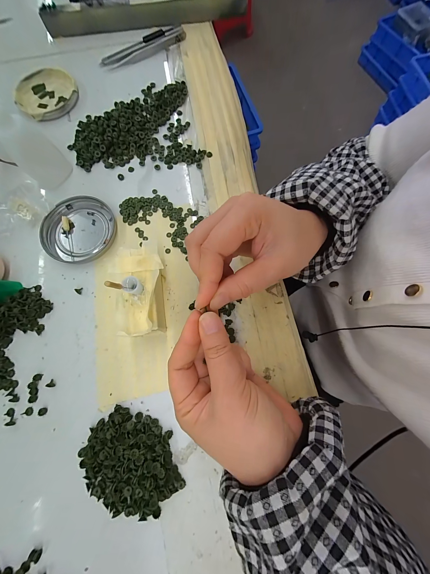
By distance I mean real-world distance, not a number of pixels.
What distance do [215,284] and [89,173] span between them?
23.6 cm

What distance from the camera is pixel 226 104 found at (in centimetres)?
27.9

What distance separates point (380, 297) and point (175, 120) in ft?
1.029

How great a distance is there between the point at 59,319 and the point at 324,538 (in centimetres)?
26.0

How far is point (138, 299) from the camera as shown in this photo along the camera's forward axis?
190 mm

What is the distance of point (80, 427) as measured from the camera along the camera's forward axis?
193mm

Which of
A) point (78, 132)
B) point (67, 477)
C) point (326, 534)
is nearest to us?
point (326, 534)

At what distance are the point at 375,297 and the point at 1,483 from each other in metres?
0.366

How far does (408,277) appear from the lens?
0.173m

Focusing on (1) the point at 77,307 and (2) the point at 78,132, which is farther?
(2) the point at 78,132

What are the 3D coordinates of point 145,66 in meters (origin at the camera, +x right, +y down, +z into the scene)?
(-0.098, -0.309, 0.298)

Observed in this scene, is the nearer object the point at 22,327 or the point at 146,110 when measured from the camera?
the point at 22,327

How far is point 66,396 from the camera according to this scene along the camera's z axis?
0.662ft

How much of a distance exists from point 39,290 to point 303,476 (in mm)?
276

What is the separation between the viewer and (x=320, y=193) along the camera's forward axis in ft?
0.547

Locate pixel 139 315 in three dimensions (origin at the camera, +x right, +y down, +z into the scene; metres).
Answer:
(-0.066, 0.025, 0.186)

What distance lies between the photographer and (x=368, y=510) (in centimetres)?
14.1

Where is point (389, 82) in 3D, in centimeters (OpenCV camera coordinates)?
(105.8, -124.3, 129.3)

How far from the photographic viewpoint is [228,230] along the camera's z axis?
14.3 cm

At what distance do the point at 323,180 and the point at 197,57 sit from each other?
0.291m

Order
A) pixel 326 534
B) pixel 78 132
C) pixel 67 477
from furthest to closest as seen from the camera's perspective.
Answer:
pixel 78 132
pixel 67 477
pixel 326 534

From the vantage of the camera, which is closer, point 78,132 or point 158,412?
point 158,412

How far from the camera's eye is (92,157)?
0.261 metres
